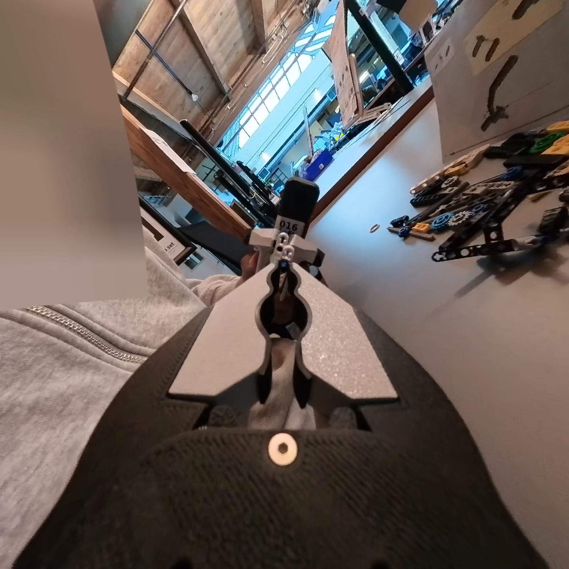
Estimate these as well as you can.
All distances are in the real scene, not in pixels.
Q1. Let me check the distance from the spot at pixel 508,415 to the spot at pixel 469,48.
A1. That's roughly 33 cm.

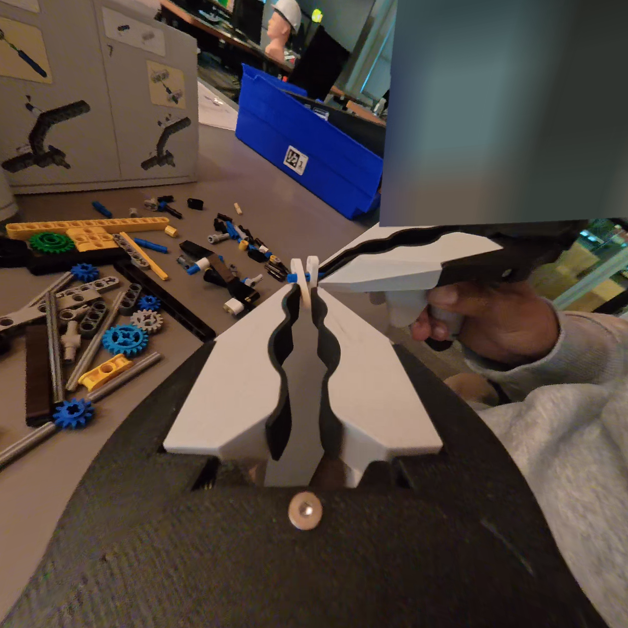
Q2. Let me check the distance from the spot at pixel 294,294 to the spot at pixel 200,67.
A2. That's roughly 464 cm.

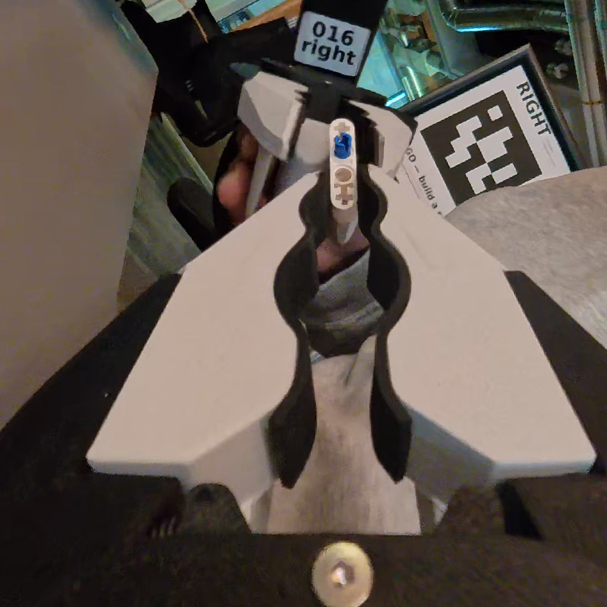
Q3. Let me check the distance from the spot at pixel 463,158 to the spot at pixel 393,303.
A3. That's roughly 76 cm.

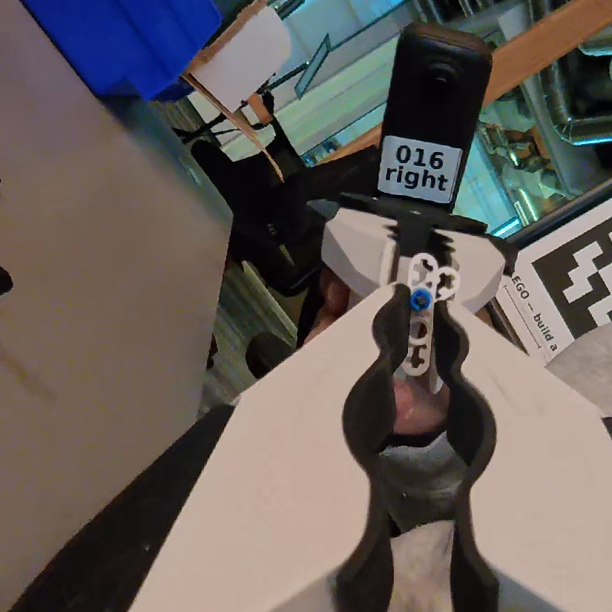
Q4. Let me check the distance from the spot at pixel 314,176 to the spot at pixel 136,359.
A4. That's roughly 239 cm.

